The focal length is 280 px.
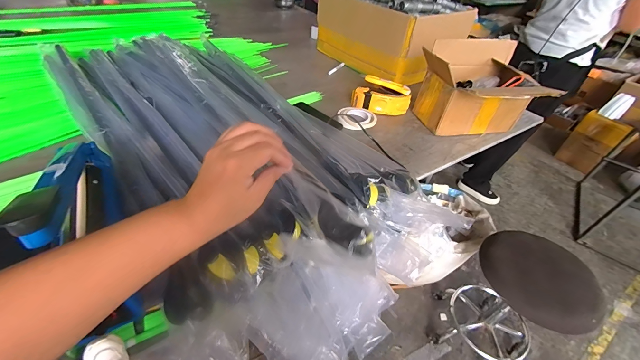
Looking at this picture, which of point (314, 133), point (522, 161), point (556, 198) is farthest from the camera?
point (522, 161)

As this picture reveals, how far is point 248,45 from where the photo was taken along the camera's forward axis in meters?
1.14

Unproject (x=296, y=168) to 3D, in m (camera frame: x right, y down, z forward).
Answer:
(-0.025, -0.013, 0.307)

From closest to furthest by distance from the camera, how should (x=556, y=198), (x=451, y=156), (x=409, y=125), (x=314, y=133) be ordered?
(x=314, y=133) < (x=451, y=156) < (x=409, y=125) < (x=556, y=198)

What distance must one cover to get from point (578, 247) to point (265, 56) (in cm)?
174.2

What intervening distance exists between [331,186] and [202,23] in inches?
49.03

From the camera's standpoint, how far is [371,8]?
0.92 metres

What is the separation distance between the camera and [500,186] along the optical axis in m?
1.71

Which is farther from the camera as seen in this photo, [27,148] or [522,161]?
[522,161]

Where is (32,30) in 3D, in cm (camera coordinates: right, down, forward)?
(-111.8, -58.0, 107.8)

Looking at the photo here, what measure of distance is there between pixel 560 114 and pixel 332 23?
2211 mm

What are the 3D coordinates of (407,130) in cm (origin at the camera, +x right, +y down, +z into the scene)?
(23.9, -13.5, 76.3)

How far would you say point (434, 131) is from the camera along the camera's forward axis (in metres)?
0.75

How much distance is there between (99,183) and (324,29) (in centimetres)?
97.4

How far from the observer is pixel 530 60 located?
3.906 ft

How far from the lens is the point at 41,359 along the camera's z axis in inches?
8.34

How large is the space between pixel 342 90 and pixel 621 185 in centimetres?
195.9

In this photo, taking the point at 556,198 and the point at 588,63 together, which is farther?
the point at 556,198

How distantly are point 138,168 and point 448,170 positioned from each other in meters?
1.78

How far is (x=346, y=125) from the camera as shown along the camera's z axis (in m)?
0.75

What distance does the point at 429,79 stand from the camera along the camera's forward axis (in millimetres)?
744

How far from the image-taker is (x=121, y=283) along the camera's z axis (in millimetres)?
232
